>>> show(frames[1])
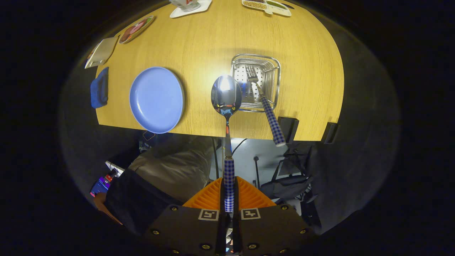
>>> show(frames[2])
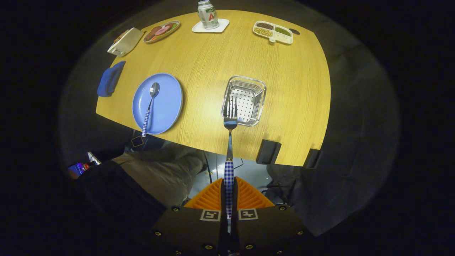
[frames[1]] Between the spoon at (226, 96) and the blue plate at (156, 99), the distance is 10.3 inches.
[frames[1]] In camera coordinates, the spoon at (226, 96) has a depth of 5.5 inches.
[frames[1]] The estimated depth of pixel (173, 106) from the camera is 11.2 inches.
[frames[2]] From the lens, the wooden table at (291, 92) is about 11.8 inches away.
